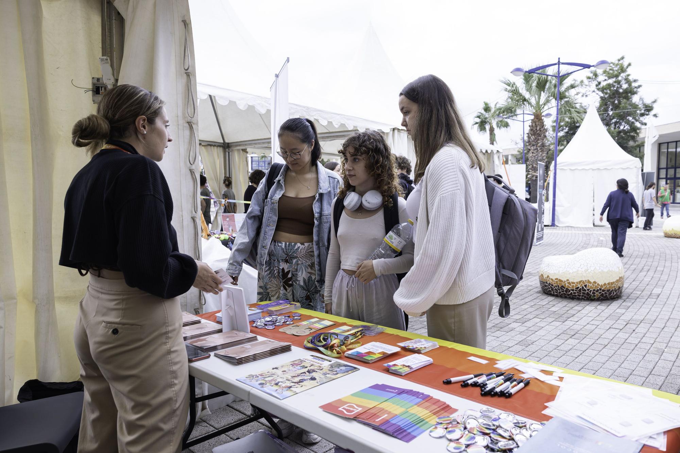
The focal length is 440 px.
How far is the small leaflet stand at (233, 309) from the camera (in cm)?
199.2
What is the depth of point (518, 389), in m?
1.306
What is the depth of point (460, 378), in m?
1.386
